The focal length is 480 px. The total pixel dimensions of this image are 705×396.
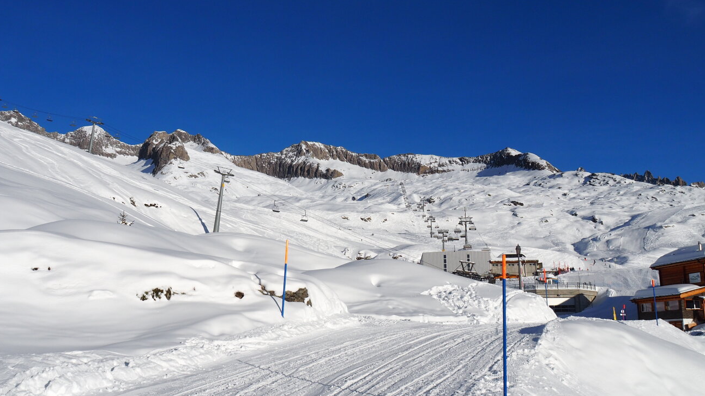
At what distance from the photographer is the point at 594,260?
73.6 m

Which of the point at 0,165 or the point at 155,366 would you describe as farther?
the point at 0,165

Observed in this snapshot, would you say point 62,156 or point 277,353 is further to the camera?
point 62,156

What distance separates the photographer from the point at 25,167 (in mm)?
42274

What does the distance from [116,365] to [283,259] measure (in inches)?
754

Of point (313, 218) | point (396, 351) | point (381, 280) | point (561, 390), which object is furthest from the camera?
point (313, 218)

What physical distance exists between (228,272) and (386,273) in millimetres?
12626

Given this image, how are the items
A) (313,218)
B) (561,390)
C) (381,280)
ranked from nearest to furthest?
(561,390) < (381,280) < (313,218)

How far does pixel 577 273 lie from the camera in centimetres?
5916

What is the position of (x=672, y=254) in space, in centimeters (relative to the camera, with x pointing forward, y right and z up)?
(4454, 2922, -515)

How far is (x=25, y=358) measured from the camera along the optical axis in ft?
26.6

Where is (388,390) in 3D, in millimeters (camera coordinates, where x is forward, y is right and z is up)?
(7752, 573, -3091)

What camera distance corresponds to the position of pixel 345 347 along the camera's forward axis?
11.9m

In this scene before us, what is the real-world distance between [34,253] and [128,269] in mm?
2480

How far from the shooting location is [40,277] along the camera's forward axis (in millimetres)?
12393

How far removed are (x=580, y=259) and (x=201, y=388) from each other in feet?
252

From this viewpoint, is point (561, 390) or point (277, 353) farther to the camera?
point (277, 353)

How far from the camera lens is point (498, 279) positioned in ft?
165

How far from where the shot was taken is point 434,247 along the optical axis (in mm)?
75361

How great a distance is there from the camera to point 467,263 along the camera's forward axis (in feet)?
173

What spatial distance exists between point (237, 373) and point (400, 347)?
183 inches

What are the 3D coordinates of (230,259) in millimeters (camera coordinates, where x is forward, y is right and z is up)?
(21735, -5548, -2804)

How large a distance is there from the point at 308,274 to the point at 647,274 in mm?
44803
